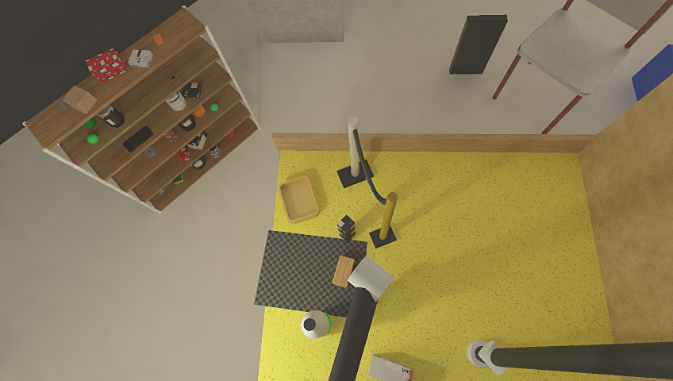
1. Find the distance between the bottle located at x=318, y=324 and the block located at x=343, y=271.
(A) 0.26 m
(B) 0.03 m
(C) 0.13 m
(D) 0.07 m
A
2. What's the depth to the spot at pixel x=304, y=179?
(A) 0.67 m
(B) 1.38 m
(C) 2.85 m
(D) 0.33 m
B
3. Let me know how far beyond the bottle located at x=318, y=324 the block located at x=343, y=271 sits along the viewing direction.
(A) 0.15 m
(B) 0.23 m
(C) 0.09 m
B
4. is the spot at pixel x=479, y=71 more distant from the lens than the spot at pixel x=345, y=170
(A) Yes
(B) No
A
5. farther from camera: the box located at x=389, y=370 than the spot at pixel x=384, y=288?
(A) Yes
(B) No
A
